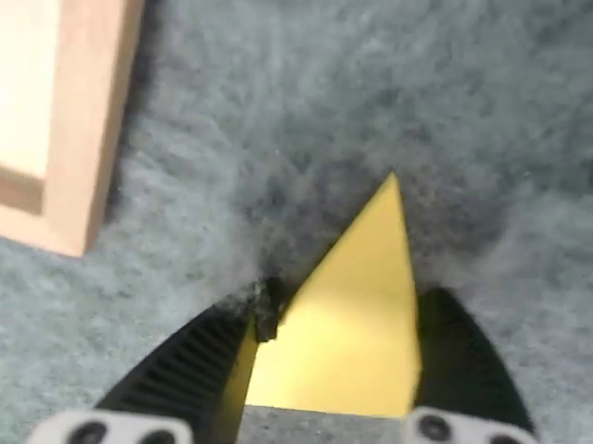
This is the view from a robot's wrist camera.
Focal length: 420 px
Between the point at (482, 195) and the point at (532, 16), the more distant from the lens is the point at (482, 195).
Relative to the camera, the point at (49, 139) sits at a depth of 8.4 centimetres.
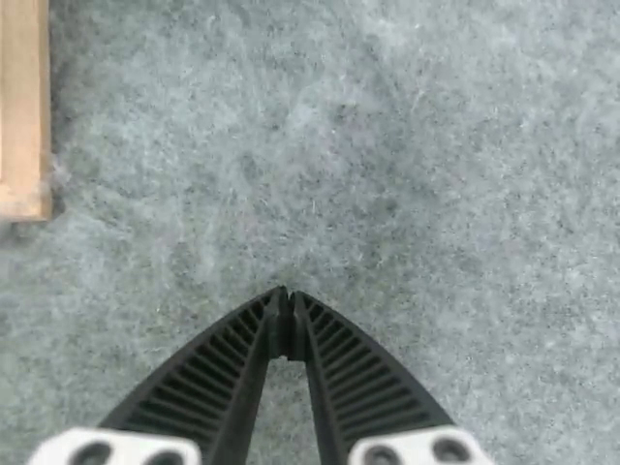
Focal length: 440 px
Between the point at (138, 189) and the point at (517, 395), the more distant from the lens is the point at (517, 395).
Relative to the camera, the point at (573, 270) sits at a depth of 17.8 centimetres.
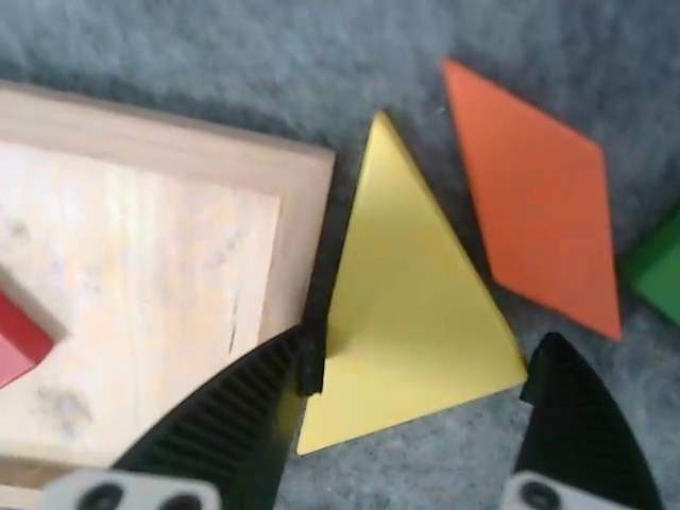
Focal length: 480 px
Between the point at (16, 254) and the point at (307, 479), the more distant from the lens is the point at (307, 479).
Relative to the camera, the point at (253, 209) sits at a depth of 10.5 centimetres.
